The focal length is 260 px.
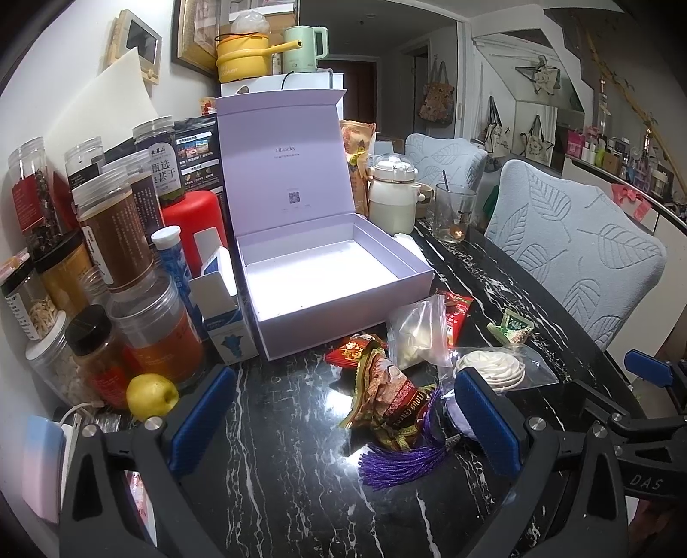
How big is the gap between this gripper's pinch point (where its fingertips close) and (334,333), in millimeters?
170

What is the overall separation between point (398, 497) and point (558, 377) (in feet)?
0.81

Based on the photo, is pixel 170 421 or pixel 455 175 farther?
pixel 455 175

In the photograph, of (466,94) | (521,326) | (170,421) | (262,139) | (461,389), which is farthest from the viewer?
(466,94)

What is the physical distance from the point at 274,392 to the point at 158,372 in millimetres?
125

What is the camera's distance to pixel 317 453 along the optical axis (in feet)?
0.65

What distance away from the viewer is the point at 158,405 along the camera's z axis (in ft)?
0.59

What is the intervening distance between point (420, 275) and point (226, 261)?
0.23 meters

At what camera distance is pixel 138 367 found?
20.8 cm

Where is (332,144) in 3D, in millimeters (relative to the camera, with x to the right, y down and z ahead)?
(-18, -268, 433)

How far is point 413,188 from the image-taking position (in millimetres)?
453

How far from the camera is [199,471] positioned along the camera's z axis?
169 mm

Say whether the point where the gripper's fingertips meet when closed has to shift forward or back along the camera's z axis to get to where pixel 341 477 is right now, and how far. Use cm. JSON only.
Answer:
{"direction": "forward", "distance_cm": 4.8}

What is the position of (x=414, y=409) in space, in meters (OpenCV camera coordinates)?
(0.056, 0.093, 0.186)

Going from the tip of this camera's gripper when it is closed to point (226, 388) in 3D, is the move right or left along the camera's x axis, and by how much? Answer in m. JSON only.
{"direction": "left", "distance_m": 0.048}

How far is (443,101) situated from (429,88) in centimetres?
24.8

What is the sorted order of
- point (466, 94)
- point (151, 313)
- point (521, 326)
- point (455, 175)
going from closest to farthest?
point (151, 313), point (521, 326), point (455, 175), point (466, 94)

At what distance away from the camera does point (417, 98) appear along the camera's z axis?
8.012ft

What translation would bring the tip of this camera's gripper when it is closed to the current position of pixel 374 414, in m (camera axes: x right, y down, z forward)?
(0.026, 0.066, 0.066)

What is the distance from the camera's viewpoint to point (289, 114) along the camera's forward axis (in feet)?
1.28

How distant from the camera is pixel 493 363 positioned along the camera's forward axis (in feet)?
0.73

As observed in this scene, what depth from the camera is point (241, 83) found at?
761 millimetres

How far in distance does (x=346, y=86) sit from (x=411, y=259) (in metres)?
3.93

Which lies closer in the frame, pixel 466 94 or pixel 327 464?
pixel 327 464

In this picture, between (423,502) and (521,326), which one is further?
(521,326)

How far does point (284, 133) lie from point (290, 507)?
513 mm

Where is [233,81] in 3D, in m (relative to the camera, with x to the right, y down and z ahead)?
(-0.440, -0.843, 0.748)
